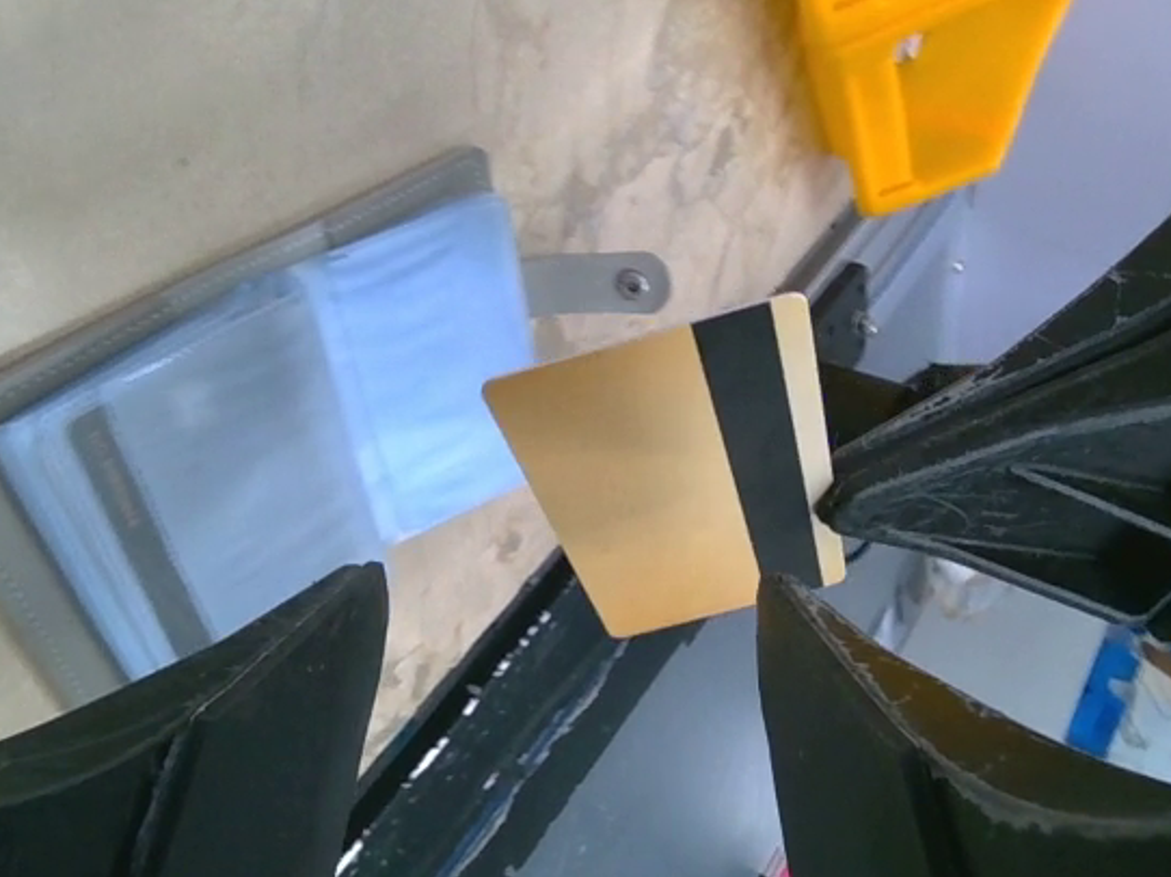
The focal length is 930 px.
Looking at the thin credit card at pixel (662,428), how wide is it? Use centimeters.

about 5.2 cm

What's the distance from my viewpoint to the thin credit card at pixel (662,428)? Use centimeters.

about 16.0 cm

